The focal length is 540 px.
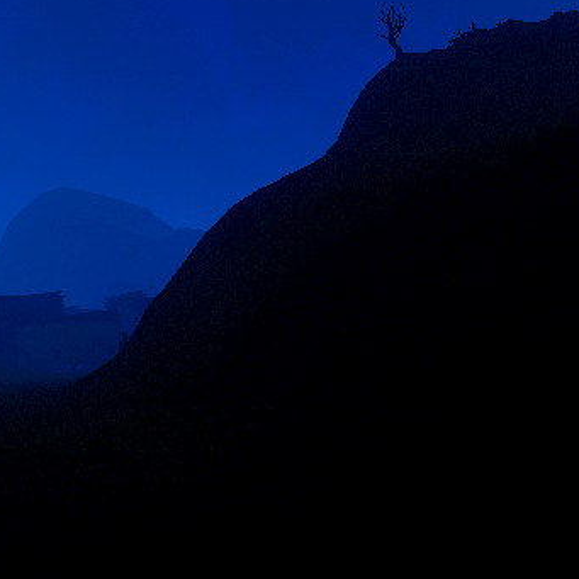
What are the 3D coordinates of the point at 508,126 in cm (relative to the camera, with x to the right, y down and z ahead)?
(1050, -779, 2584)

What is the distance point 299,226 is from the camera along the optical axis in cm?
2340

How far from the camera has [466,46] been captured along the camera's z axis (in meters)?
35.3

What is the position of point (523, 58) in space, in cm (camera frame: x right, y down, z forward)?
(1431, -1406, 3296)

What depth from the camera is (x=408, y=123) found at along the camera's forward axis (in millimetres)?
33005

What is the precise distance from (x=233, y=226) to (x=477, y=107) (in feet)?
50.4

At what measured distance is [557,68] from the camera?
31.3 m

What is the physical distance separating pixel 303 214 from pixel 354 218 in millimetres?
5318

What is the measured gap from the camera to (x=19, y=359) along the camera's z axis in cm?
7948

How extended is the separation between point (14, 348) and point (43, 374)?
67.5ft

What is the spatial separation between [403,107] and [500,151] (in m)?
19.4

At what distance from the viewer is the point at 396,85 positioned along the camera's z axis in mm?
35861

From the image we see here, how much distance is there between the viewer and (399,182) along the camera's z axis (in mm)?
20233

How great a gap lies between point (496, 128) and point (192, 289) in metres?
17.0

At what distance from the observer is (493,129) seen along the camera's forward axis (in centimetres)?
2589

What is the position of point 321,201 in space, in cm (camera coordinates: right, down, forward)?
(147, -393, 2429)

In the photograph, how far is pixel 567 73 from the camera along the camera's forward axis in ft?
100
